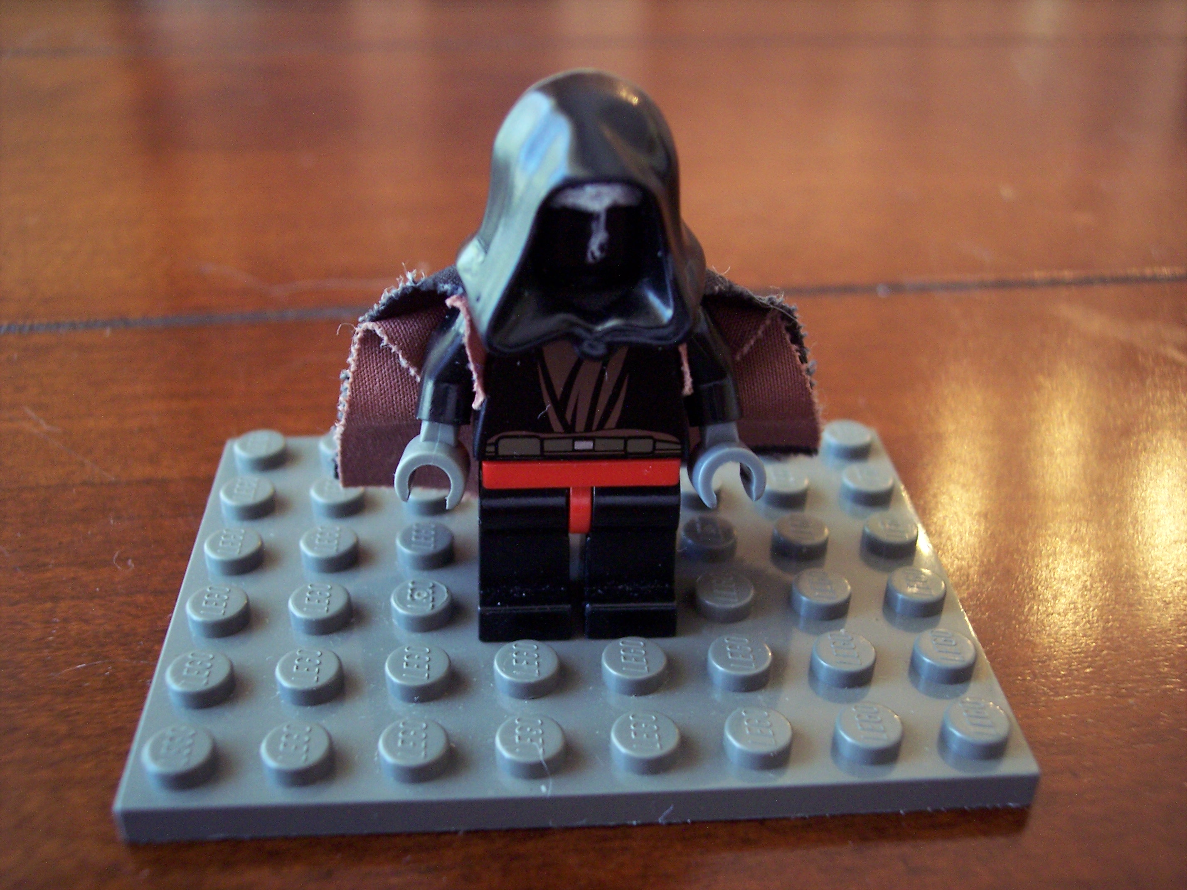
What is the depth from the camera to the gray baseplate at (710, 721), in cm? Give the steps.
Opposite edges: (118, 790), (1036, 761)
Actual size across the view ≈ 7.6 cm
Size in pixels = sqrt((1036 - 118)^2 + (790 - 761)^2) = 918 px
Focal length ≈ 1340 px
Distance from the camera = focal length * actual size / size in pixels = 1340 * 7.6 / 918 = 11.1 cm
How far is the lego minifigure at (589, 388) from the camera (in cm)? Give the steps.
Opposite edges: (589, 69), (589, 639)
Actual size across the view ≈ 4.2 cm
Size in pixels = 639 - 69 = 570 px
Distance from the camera = focal length * actual size / size in pixels = 1340 * 4.2 / 570 = 9.9 cm
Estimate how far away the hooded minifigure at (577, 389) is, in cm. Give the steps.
Opposite edges: (644, 94), (345, 484)
Actual size across the view ≈ 3.6 cm
Size in pixels = sqrt((644 - 345)^2 + (484 - 94)^2) = 491 px
Distance from the camera = focal length * actual size / size in pixels = 1340 * 3.6 / 491 = 9.8 cm
